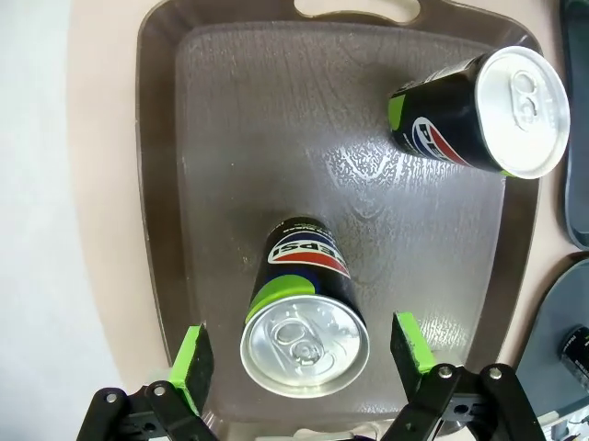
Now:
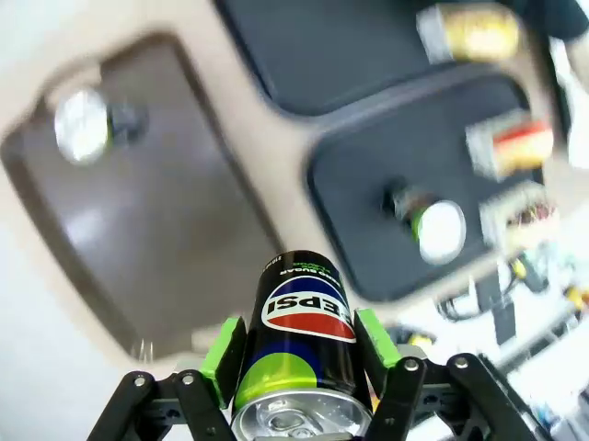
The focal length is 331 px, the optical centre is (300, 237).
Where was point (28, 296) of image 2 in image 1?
[51, 275]
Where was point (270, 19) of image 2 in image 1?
out of view
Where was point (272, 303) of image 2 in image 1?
moved
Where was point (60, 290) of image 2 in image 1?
[119, 299]
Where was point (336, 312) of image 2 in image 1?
moved
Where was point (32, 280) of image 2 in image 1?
[73, 260]
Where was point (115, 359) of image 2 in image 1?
hidden
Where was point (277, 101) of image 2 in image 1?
[563, 212]
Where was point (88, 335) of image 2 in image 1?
[129, 371]
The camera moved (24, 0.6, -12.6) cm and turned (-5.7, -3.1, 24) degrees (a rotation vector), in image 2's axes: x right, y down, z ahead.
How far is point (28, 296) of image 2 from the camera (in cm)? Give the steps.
Match in image 1: (51, 275)
Lens distortion: too large to triangulate
Estimated depth ≈ 38.8 cm
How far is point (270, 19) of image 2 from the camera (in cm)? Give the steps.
Match in image 1: out of view, so can't triangulate
Estimated depth ≈ 30.2 cm
